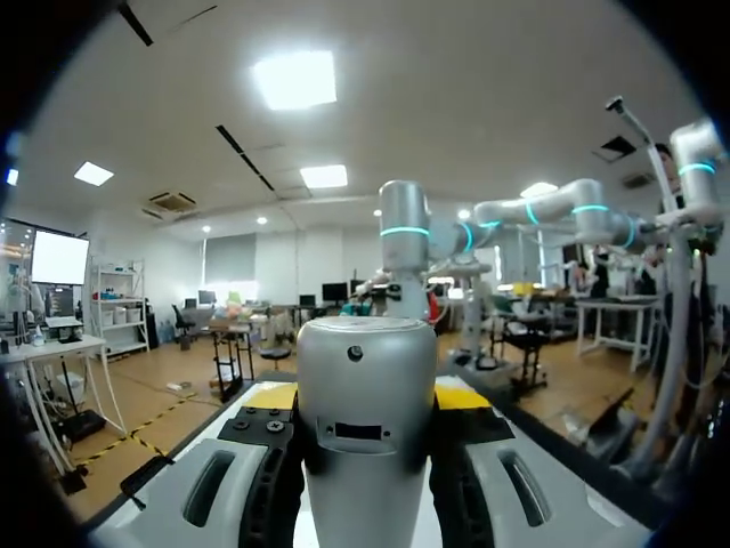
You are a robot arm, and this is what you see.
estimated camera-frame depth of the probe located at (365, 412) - 6.7 cm
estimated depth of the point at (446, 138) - 229.6 cm
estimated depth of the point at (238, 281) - 460.0 cm
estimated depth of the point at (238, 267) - 462.6 cm
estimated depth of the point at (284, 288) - 465.9 cm
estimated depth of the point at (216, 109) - 137.5 cm
